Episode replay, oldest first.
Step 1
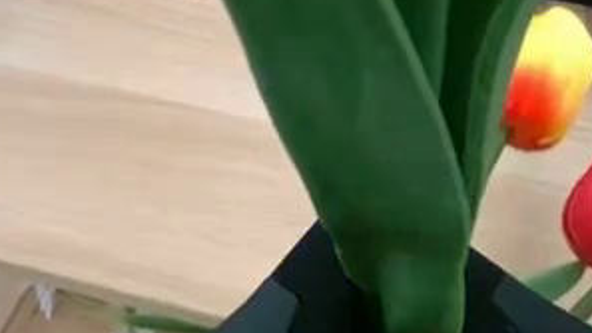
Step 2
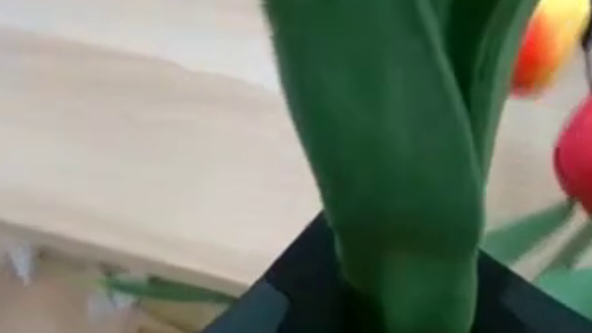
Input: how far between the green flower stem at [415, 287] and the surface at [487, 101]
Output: They're about 2.5 centimeters apart.
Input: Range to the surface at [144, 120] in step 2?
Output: 29.7 centimeters or so.
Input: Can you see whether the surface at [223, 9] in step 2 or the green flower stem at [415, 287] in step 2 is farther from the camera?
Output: It would be the surface at [223, 9] in step 2.
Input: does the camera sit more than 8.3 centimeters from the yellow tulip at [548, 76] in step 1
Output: yes
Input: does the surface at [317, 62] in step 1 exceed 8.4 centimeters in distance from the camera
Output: no
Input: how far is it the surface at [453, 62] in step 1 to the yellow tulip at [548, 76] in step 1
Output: My estimate is 11.5 centimeters.
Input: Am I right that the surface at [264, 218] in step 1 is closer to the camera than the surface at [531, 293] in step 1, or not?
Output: no
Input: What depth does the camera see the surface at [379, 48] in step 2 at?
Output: 6.4 centimeters.
